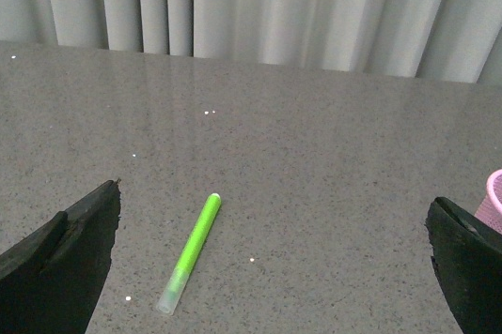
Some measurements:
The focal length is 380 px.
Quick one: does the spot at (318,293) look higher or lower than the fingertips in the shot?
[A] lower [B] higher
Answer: A
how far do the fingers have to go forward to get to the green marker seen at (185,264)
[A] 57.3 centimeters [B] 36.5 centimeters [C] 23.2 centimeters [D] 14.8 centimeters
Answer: D
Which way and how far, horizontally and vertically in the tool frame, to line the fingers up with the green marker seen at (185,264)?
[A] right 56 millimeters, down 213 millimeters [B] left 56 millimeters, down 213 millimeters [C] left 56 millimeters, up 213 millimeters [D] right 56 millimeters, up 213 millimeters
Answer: B
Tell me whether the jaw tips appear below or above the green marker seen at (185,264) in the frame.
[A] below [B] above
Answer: B
